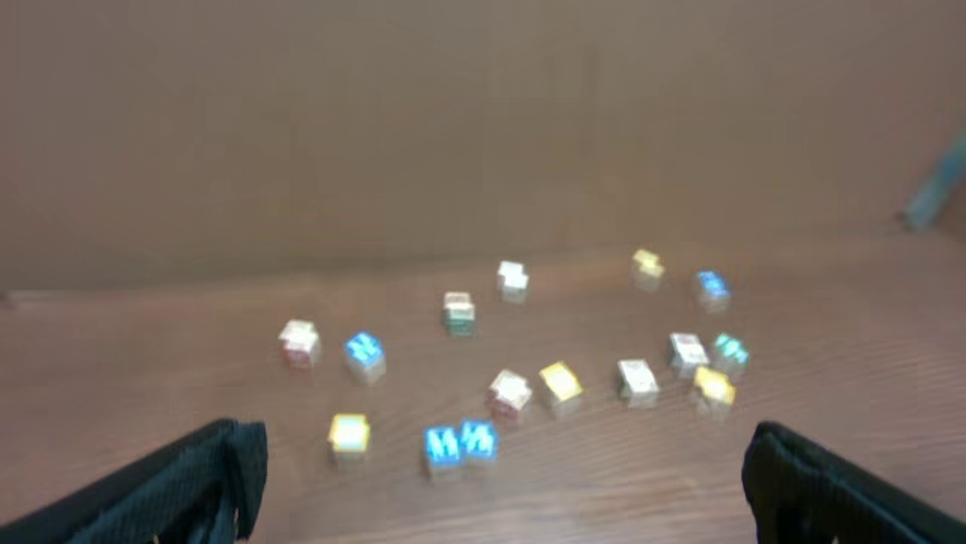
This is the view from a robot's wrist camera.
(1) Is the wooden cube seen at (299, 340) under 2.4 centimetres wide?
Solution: no
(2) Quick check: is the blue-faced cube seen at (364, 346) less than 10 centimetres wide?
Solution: yes
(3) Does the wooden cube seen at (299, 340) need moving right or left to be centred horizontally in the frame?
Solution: right
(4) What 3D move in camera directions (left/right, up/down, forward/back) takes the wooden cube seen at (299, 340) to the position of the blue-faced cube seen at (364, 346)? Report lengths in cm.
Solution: 7.1 centimetres to the right, 0.8 centimetres down and 1.0 centimetres forward
